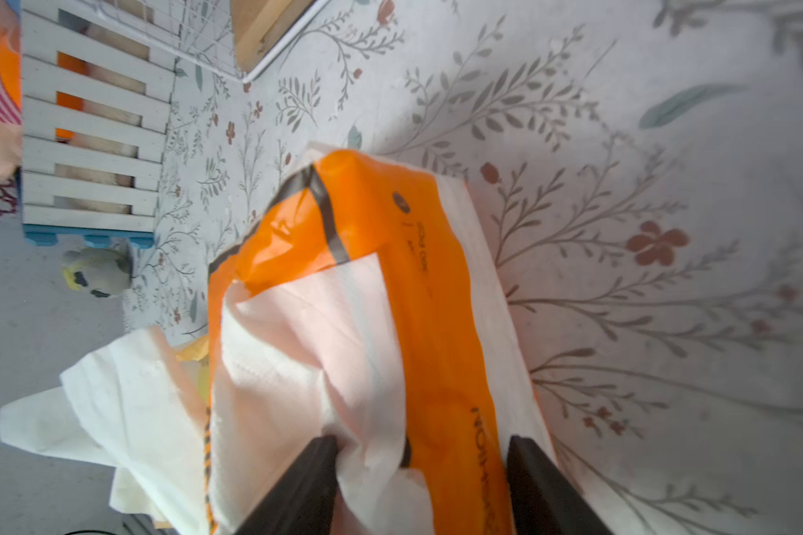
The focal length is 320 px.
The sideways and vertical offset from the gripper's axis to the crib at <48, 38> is 329 millimeters to the left and 139 millimeters up.
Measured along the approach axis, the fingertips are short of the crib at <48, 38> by 269 millimeters.
